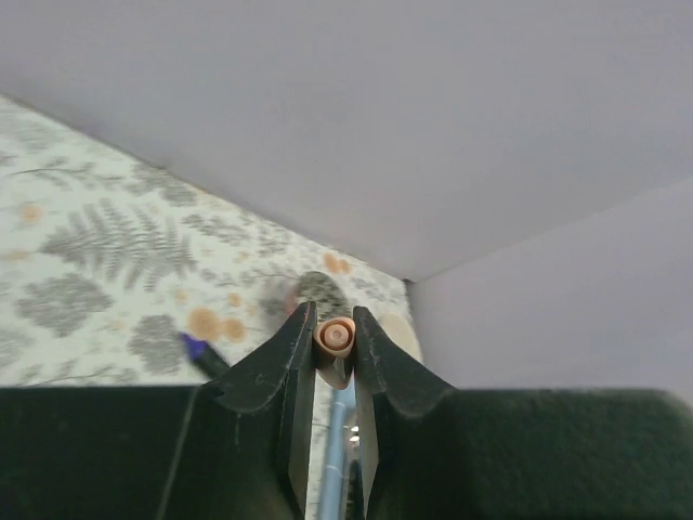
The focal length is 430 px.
The vector from the surface at (x=662, y=35) to the surface at (x=412, y=191) has a length of 33 cm.
The distance between the lens and the surface at (x=546, y=207) is 74 cm.
The distance from the camera to the surface at (x=662, y=35) comes out to 44 cm.
Relative to the camera, the surface at (x=473, y=381) sits at a depth of 81 cm.
The surface at (x=494, y=328) lies at roughly 82 cm from the camera.
The surface at (x=494, y=328) and the surface at (x=473, y=381) sit about 11 cm from each other.
The depth of the surface at (x=363, y=164) is 57 cm.
The real-world distance between the surface at (x=277, y=231) and the surface at (x=363, y=164) is approximately 16 cm.
